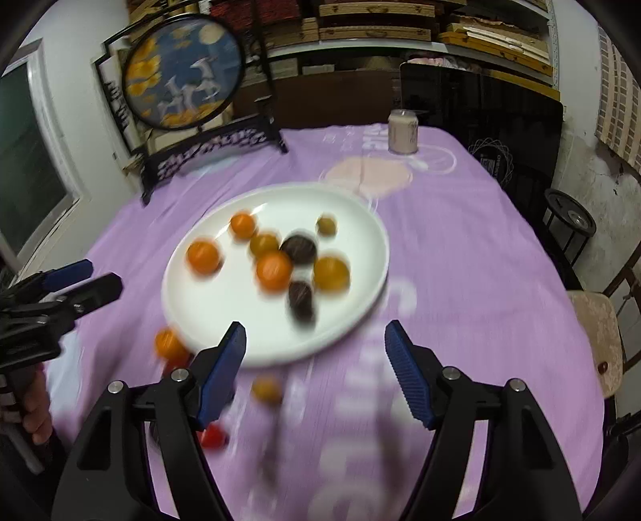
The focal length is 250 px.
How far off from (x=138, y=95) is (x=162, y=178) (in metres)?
0.243

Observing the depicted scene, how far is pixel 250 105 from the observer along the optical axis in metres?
1.062

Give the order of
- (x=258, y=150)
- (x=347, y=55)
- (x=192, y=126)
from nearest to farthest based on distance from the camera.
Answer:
(x=192, y=126) → (x=258, y=150) → (x=347, y=55)

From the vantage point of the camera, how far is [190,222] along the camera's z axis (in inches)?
14.70

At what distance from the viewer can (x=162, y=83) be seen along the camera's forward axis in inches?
14.34

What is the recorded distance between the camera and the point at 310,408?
6.83 inches

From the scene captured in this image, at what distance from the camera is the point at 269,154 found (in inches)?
21.64

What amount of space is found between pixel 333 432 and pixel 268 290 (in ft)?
0.482

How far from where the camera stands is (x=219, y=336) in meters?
0.221

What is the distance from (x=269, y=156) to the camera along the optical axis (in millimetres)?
538

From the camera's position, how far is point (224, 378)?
83 mm

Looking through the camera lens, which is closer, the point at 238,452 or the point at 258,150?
the point at 238,452

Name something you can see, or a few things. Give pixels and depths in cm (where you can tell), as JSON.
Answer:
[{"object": "pale can", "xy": [402, 132], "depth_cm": 43.0}, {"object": "white plate", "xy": [224, 328]}, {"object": "chair", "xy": [597, 332]}, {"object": "black stand", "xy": [182, 72], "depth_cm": 36.8}]

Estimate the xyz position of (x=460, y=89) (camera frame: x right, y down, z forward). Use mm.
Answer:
(1648, -2003, 1966)

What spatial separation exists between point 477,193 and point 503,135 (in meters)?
1.772

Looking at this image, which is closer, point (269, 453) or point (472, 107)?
point (269, 453)

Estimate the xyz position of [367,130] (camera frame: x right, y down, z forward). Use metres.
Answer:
(0.134, -0.351, 0.585)

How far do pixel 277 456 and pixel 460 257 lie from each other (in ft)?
0.894
